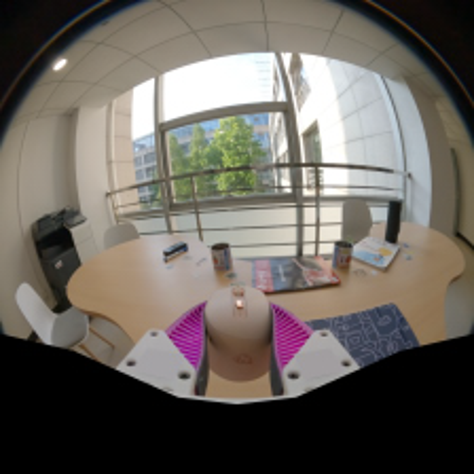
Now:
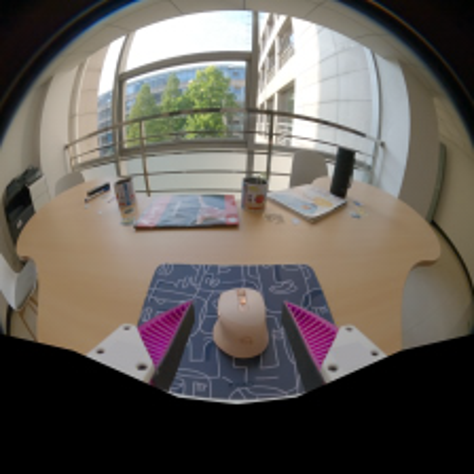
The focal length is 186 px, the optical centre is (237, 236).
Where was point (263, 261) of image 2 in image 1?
[367, 306]
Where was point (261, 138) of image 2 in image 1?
[308, 191]
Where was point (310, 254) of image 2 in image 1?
[391, 295]
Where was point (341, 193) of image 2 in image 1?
[394, 239]
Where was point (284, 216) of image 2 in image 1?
[366, 270]
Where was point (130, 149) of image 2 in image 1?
[180, 204]
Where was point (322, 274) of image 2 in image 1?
[401, 306]
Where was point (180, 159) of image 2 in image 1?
[234, 216]
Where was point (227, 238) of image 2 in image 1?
[337, 294]
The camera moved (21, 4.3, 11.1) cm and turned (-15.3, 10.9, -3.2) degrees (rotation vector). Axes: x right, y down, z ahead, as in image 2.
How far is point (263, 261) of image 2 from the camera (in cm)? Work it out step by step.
Same point in image 1: (367, 306)
Lens distortion: too large to triangulate
Depth by eye ~ 36.6 cm
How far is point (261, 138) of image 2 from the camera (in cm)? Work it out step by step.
Same point in image 1: (308, 191)
Lens distortion: too large to triangulate
Depth by eye ~ 167.1 cm
